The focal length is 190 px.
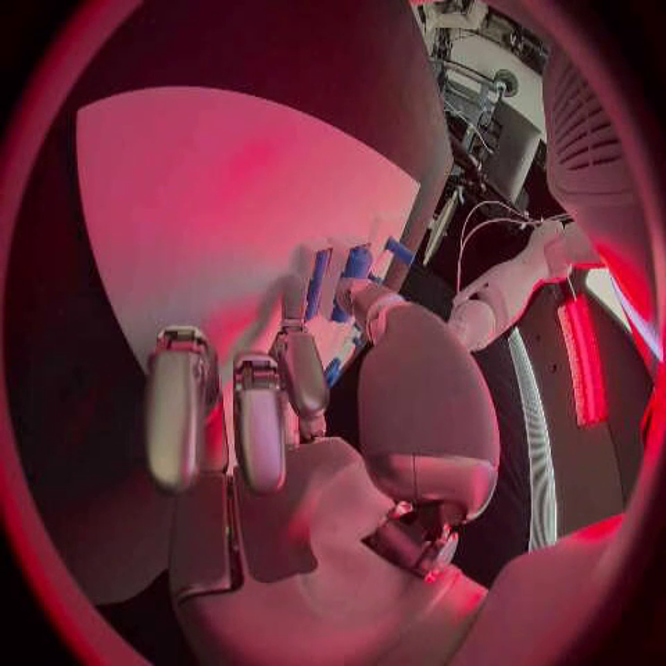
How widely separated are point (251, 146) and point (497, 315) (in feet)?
1.479

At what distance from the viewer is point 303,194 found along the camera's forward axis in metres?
0.100

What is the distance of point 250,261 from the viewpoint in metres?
0.095

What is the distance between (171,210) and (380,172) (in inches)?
6.82

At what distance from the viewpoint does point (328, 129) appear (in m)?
0.086

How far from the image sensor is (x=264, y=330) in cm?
13.5

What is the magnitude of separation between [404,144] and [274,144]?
0.173 metres

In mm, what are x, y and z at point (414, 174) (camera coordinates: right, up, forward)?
(127, 187, 225)

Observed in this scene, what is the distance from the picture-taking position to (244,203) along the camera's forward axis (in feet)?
0.245

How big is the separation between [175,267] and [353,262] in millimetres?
121

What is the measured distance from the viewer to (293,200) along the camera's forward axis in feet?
0.316

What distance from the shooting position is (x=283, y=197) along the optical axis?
0.297 ft

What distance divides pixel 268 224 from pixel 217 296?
41 millimetres

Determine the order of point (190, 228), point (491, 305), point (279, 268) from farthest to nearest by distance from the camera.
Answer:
1. point (491, 305)
2. point (279, 268)
3. point (190, 228)

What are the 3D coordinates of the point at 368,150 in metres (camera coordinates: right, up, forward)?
(0.032, 0.116, 0.122)

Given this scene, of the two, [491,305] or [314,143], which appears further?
[491,305]

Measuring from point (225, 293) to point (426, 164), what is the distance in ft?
1.145

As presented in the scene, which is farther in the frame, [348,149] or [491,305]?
[491,305]

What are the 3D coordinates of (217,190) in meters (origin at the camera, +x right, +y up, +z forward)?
(-0.046, 0.047, 0.061)

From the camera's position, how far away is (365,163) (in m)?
0.128

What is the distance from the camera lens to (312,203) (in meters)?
0.110

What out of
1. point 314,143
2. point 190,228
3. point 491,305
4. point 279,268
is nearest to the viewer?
point 190,228

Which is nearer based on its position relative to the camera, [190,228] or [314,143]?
[190,228]
